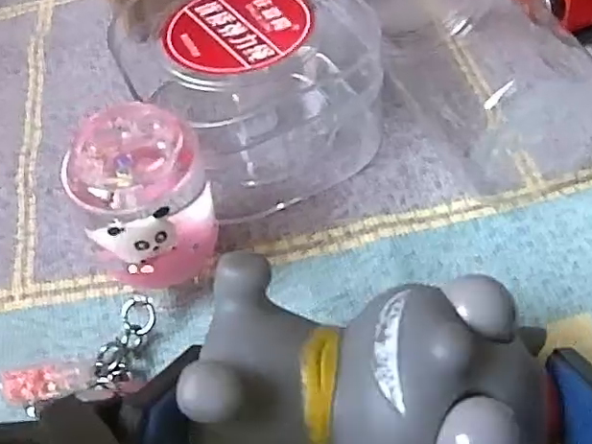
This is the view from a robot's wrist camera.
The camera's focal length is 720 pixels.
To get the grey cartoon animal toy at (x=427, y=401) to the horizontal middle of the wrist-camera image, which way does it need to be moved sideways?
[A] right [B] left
[B]
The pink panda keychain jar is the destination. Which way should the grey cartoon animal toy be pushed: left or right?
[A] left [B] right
[A]
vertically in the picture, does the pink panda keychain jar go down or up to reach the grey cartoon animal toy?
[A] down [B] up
[A]
